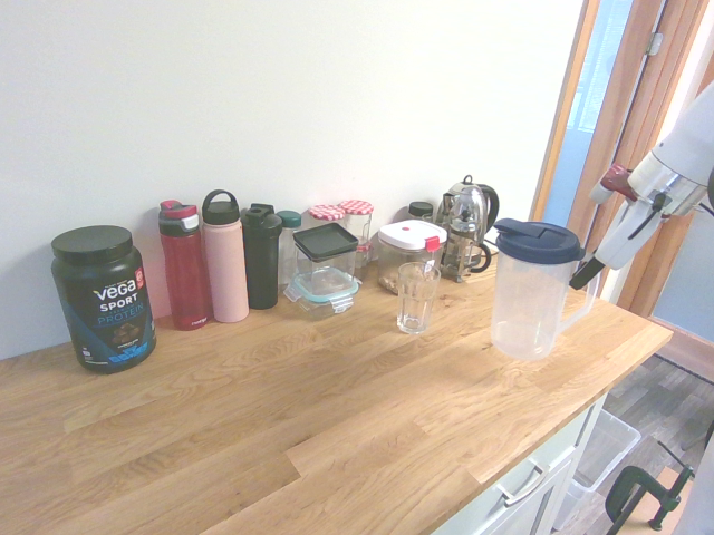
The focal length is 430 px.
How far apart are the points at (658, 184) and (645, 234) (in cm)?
7.0
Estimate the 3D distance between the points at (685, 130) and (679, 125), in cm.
11.7
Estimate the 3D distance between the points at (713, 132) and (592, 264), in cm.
26.8
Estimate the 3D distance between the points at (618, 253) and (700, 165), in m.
0.151
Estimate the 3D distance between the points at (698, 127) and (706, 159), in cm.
3.4
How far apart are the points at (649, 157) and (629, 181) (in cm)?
3.6
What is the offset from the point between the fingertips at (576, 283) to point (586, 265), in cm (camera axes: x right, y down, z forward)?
-0.5, -2.8, -3.9
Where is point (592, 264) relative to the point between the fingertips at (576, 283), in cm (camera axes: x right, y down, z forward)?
0.1, -2.9, -4.7
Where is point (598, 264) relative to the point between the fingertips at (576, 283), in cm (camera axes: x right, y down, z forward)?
0.6, -2.9, -5.2
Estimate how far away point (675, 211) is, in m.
0.531
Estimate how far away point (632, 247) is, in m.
0.520
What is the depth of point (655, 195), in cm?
53.1
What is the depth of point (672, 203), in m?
0.525
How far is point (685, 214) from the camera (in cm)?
53.5
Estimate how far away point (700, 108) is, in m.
0.487
